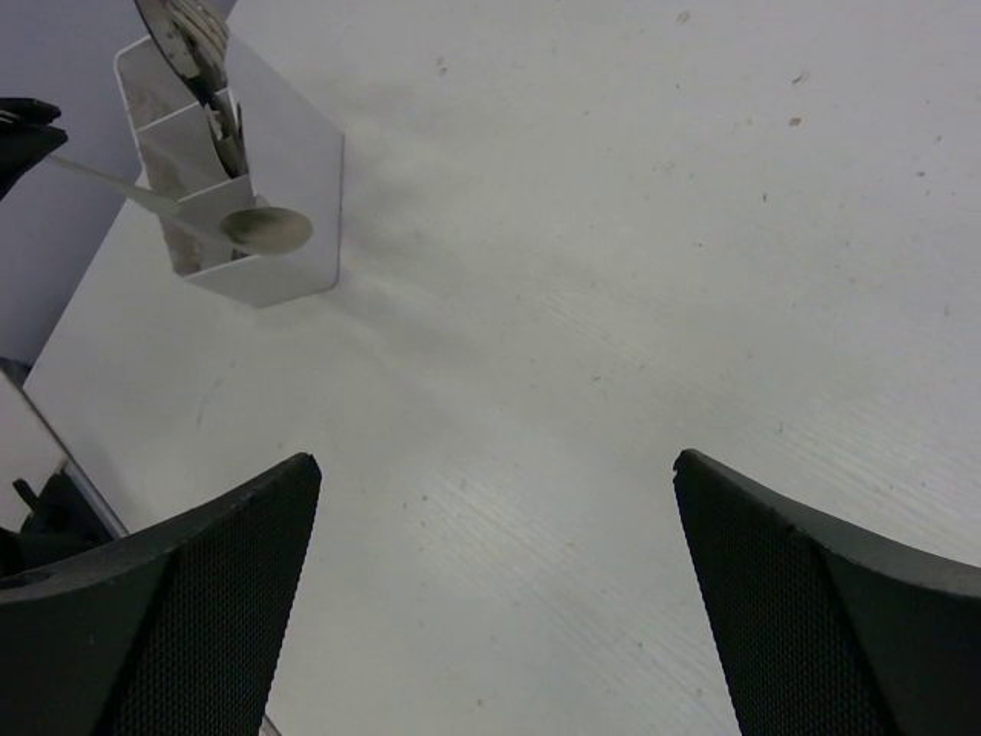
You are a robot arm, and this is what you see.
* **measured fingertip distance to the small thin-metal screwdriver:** No small thin-metal screwdriver in this image.
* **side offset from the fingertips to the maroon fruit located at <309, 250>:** No maroon fruit in view.
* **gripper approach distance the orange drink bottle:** Not in frame.
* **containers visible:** True.
